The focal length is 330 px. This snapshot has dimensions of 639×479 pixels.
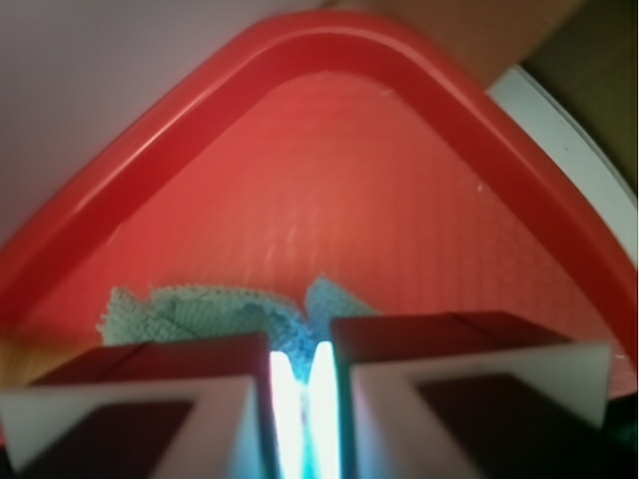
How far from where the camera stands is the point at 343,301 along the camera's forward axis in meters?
0.123

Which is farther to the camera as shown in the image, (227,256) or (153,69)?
(227,256)

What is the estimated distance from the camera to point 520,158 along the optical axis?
11.5cm

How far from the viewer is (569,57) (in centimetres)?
12.3

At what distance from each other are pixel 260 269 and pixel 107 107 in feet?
0.243

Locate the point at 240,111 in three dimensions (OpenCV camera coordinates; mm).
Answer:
(-24, -51, 126)

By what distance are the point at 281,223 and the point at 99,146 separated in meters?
0.068

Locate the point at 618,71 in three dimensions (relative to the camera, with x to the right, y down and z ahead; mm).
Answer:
(123, -68, 111)

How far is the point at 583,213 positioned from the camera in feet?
0.373

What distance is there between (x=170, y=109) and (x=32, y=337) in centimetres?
10.0

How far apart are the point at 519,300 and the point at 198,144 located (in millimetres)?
139

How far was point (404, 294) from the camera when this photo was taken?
0.125m

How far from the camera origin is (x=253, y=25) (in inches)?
4.48

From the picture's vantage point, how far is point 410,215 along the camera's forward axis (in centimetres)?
12.8

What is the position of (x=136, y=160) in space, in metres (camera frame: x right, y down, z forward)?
(-0.058, -0.029, 0.111)

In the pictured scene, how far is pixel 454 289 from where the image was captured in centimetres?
12.6

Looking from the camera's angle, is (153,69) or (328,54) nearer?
(153,69)

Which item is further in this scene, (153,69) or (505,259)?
(505,259)

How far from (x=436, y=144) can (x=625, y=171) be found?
3.85 inches

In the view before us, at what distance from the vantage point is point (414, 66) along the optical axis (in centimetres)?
11.7

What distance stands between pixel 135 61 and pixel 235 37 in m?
0.037
